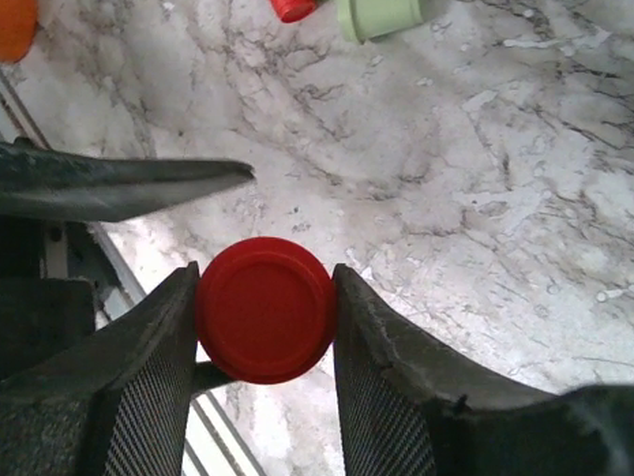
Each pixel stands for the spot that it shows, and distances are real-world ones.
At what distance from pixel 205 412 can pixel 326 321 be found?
28.8cm

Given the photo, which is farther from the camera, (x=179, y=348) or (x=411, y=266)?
(x=411, y=266)

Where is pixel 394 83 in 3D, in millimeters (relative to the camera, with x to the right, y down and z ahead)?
(45, -90, 312)

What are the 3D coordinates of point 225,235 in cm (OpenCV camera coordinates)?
(-6.5, -0.2, 37.6)

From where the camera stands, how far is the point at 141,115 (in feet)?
1.38

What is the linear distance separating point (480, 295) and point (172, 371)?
8.71 inches

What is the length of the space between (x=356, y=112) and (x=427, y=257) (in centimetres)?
9.7

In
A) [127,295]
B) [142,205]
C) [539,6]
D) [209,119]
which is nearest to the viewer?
[142,205]

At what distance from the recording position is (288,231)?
349 mm

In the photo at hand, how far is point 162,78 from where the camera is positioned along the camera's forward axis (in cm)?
40.7

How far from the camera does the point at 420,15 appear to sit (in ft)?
0.94

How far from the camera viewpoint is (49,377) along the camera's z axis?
0.238 ft

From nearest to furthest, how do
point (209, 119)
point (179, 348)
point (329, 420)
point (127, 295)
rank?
1. point (179, 348)
2. point (329, 420)
3. point (209, 119)
4. point (127, 295)

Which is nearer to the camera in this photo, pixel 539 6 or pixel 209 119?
pixel 539 6

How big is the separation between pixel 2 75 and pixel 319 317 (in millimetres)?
549

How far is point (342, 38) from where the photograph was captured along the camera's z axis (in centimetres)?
32.9

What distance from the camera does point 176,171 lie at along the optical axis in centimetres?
14.9

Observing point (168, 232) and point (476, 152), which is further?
point (168, 232)

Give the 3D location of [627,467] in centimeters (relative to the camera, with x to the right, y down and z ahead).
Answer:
(1.8, 1.3, 3.3)

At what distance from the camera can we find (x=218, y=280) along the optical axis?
13.0 cm

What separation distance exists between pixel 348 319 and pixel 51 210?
99mm

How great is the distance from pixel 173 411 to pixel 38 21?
0.53 metres

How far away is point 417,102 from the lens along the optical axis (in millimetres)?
306
